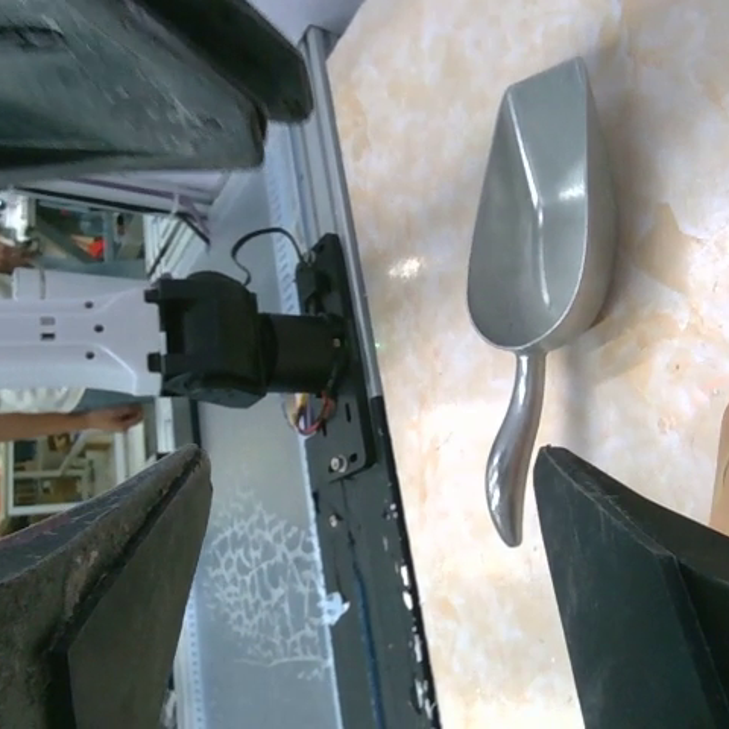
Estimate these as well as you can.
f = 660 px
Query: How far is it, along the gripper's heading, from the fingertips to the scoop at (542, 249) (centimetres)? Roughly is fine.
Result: Close to 20 cm.
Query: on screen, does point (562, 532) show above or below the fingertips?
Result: In the image, point (562, 532) is below the fingertips.
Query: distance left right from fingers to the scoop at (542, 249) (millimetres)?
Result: About 85 mm to the right, I think.
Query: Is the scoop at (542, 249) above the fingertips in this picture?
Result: Yes.
